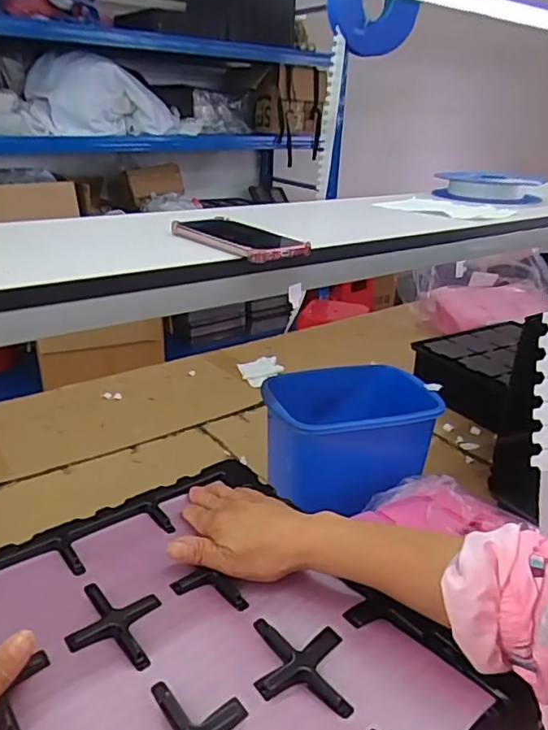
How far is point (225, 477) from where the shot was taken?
557mm

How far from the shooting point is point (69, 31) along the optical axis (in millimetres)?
2049

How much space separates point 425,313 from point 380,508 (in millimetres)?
1121

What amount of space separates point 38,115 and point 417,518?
2.102 metres

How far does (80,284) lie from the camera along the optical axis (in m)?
0.477

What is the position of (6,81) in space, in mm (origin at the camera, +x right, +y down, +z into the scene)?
(-1070, -1135, 2214)

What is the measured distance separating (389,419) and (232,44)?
240.9cm

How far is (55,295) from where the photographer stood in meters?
0.470

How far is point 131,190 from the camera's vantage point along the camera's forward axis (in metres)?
2.678

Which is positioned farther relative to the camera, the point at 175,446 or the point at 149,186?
the point at 149,186

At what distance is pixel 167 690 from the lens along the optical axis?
0.356m

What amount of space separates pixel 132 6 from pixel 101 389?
6.283 ft

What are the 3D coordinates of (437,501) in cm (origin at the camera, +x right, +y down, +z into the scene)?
(22.5, 18.7, 77.8)

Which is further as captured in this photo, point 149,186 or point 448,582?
point 149,186

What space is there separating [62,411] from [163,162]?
5.926 ft

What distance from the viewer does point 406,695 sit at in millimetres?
353

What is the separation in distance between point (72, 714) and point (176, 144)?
227.0 cm

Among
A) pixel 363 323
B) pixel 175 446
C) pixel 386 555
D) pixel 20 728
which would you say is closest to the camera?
pixel 20 728

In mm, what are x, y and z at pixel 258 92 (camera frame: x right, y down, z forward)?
(-70, -1255, 2564)

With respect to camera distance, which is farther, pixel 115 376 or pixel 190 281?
pixel 115 376

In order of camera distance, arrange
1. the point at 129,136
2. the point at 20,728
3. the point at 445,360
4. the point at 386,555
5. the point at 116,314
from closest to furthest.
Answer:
the point at 20,728 < the point at 386,555 < the point at 116,314 < the point at 445,360 < the point at 129,136

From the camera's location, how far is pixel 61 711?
1.115 feet

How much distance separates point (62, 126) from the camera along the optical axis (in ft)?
7.041
